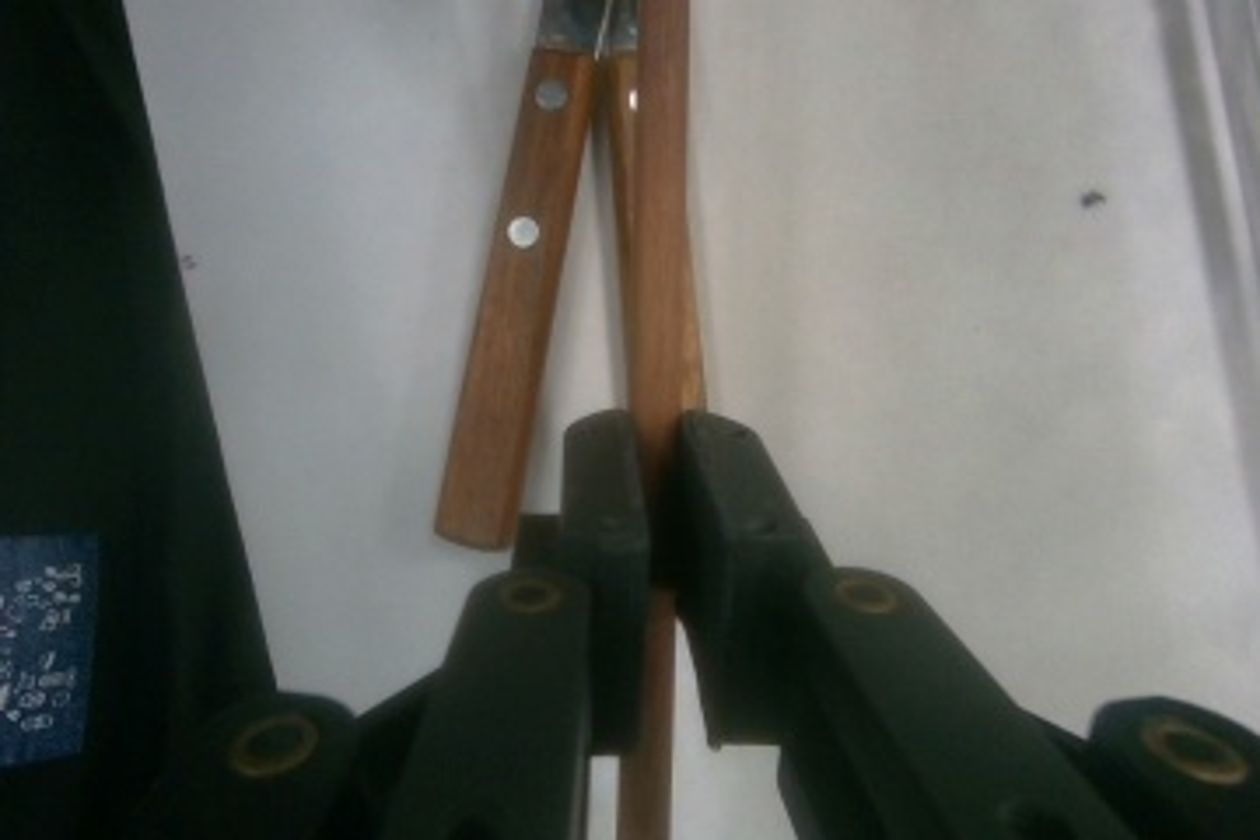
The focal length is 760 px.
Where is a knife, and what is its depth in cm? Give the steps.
Position in the image: (491, 414)
Opposite edges: (487, 264), (559, 277)
Apparent size = sqrt((559 - 487)^2 + (277 - 264)^2) = 73 px
Actual size ≈ 1.4 cm
Depth = focal length * actual size / apparent size = 760 * 1.4 / 73 = 14.6 cm
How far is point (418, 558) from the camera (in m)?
0.157
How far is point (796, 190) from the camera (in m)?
0.162
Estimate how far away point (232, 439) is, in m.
0.153
